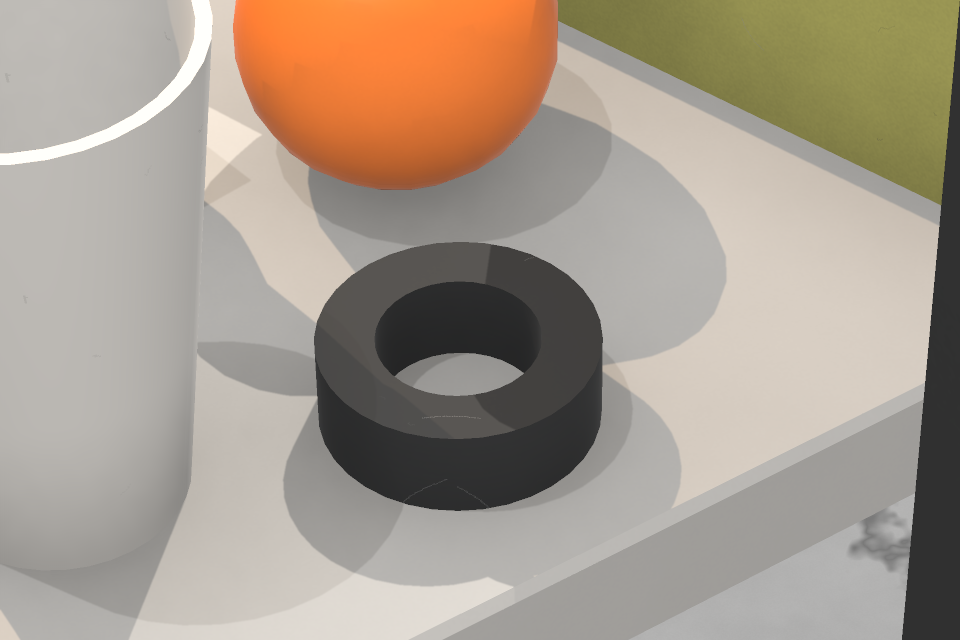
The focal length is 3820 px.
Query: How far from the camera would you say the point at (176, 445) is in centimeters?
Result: About 70.7 centimetres
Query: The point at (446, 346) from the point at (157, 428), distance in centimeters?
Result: About 7.7 centimetres
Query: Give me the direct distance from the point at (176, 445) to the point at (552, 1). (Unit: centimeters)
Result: About 13.0 centimetres
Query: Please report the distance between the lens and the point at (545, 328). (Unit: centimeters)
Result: About 73.0 centimetres
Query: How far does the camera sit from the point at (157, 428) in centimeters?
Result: About 69.6 centimetres
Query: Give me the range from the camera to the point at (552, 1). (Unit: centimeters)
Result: About 77.2 centimetres
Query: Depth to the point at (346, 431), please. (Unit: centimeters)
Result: About 72.0 centimetres
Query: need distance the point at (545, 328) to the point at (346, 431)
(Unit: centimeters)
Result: About 4.3 centimetres
